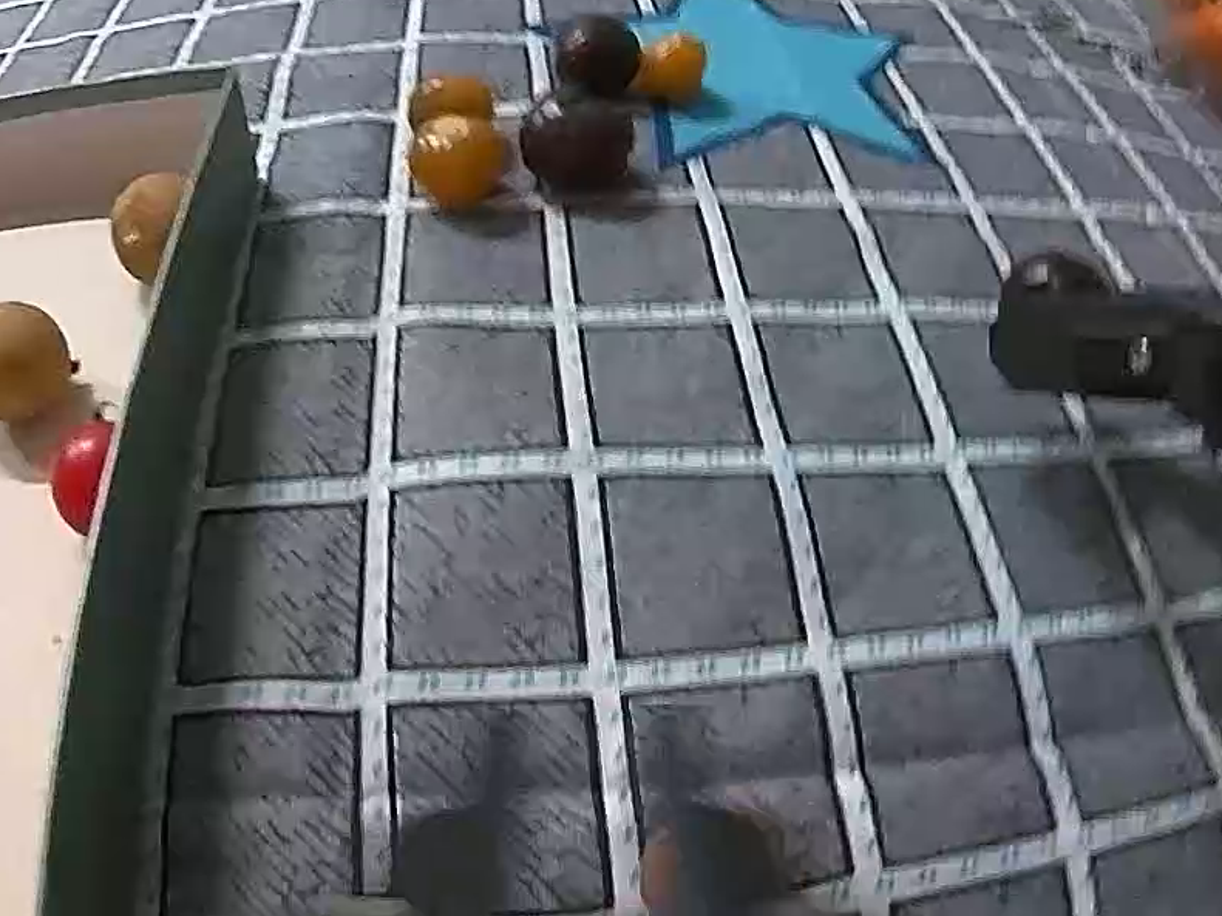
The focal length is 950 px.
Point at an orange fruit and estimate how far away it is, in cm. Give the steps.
Position in the image: (462, 158)
Opposite edges: (408, 162), (507, 162)
Size in the image = 507 - 408 = 99 px
True size ≈ 2.4 cm
Distance from the camera = focal length * true size / size in the image = 950 * 2.4 / 99 = 23.0 cm
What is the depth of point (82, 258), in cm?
20.8
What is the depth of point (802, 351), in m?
0.204
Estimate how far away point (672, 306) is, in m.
0.209
